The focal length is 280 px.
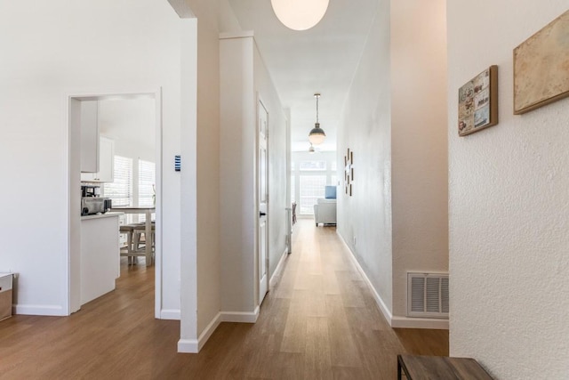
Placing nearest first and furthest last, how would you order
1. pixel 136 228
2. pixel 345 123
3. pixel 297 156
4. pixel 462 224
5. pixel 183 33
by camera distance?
pixel 462 224 < pixel 183 33 < pixel 136 228 < pixel 345 123 < pixel 297 156

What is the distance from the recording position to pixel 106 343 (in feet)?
7.07

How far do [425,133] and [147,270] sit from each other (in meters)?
4.15

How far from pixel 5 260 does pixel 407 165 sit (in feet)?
12.8

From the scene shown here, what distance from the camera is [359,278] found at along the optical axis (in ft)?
12.2

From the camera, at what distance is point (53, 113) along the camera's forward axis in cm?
272

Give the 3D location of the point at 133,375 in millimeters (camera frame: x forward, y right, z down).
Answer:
(1755, -948, 1169)

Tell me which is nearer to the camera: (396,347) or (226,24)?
(396,347)

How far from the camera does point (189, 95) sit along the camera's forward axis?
2.04m

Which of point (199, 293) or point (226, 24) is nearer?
point (199, 293)

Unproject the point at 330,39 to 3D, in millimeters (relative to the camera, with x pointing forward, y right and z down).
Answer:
(3422, 562, -1844)

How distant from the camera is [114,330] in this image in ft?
7.75

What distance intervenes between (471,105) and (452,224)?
54 cm

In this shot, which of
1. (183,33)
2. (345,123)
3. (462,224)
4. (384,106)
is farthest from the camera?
(345,123)

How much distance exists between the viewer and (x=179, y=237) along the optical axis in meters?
2.56

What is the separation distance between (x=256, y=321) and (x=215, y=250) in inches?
29.2

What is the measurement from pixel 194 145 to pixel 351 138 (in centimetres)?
343

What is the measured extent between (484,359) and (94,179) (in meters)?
5.94

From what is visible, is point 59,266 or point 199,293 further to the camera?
point 59,266

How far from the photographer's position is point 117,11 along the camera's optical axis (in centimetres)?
269

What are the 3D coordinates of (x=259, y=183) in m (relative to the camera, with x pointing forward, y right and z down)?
(2.75, -0.25, -0.06)

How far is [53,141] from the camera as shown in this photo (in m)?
2.71

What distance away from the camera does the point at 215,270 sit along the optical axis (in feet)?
7.94
